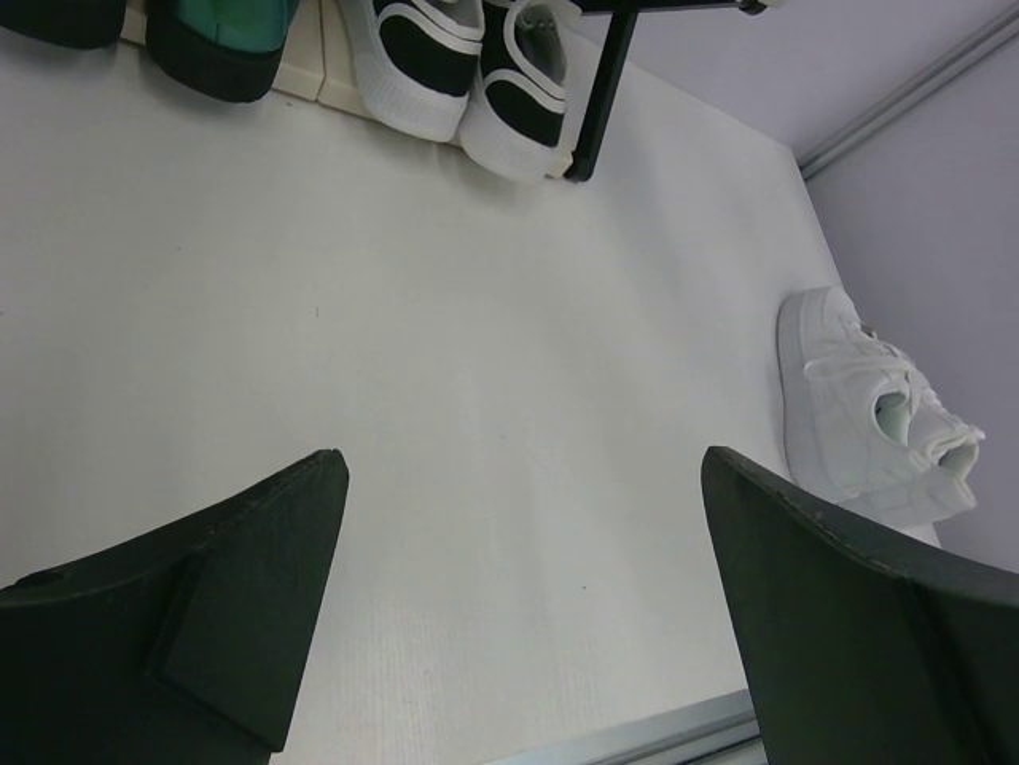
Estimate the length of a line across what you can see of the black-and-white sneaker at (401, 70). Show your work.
Physical size ≈ 8.5 cm
Endpoints: (355, 70), (475, 70)
Size in pixels = 475 − 355 = 120 px
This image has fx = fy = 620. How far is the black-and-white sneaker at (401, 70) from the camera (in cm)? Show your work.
Depth = focal length × physical size / size in pixels = 620 × 8.5 / 120 = 43.9 cm
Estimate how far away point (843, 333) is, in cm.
66.7
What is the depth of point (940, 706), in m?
0.06
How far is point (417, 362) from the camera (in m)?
0.42
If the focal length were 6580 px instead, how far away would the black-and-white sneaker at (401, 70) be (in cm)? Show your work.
Depth = focal length × physical size / size in pixels = 6580 × 8.5 / 120 = 466.1 cm
